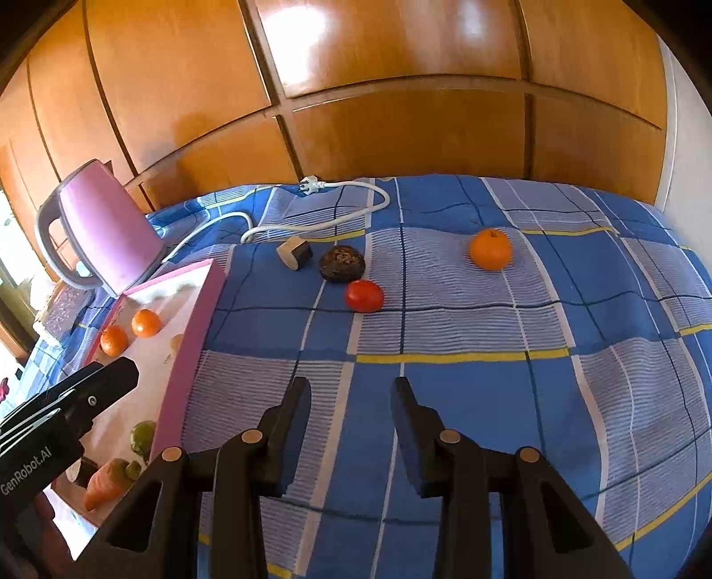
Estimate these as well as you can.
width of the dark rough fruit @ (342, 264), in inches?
About 1.7 inches.

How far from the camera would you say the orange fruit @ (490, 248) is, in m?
Around 0.212 meters.

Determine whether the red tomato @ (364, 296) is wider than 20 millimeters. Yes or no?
Yes

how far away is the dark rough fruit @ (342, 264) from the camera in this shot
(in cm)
Its depth is about 24.6 centimeters.

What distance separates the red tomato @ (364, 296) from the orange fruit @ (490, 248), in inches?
Close to 4.7 inches.

